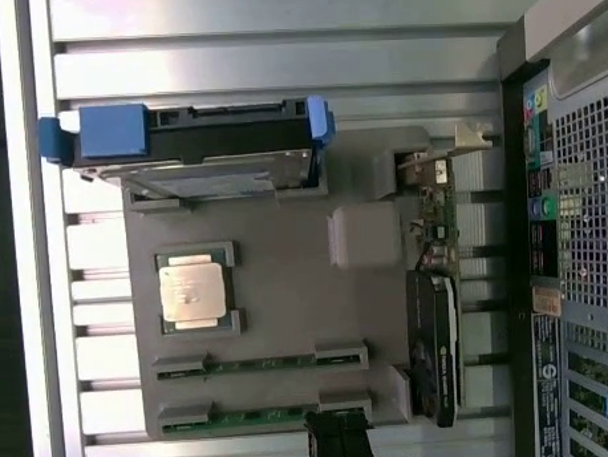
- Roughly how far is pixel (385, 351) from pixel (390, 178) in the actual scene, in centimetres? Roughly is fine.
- 12 cm
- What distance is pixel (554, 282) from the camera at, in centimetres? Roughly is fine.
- 33 cm
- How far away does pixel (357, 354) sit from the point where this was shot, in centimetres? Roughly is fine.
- 35 cm
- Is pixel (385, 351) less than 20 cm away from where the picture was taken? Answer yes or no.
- No
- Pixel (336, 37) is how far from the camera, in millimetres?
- 381 mm
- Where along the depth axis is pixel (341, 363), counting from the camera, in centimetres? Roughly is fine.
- 34 cm
